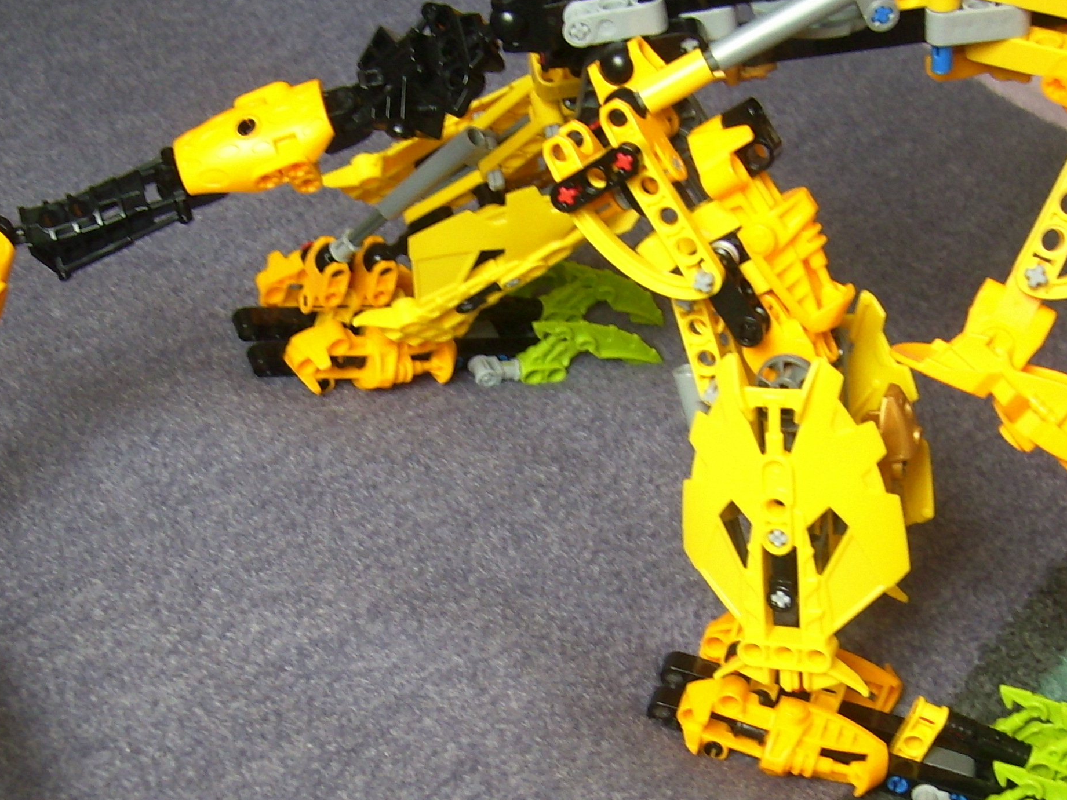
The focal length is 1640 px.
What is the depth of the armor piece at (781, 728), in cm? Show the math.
Opposite edges: (679, 703), (888, 760)
True size ≈ 5.7 cm
Apparent size = √((888 − 679)² + (760 − 703)²) = 217 px
Distance from the camera = focal length × true size ÷ apparent size = 1640 × 5.7 ÷ 217 = 43.1 cm
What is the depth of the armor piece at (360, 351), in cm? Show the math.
Opposite edges: (283, 357), (454, 343)
True size ≈ 5.8 cm
Apparent size = √((454 − 283)² + (357 − 343)²) = 172 px
Distance from the camera = focal length × true size ÷ apparent size = 1640 × 5.8 ÷ 172 = 55.3 cm
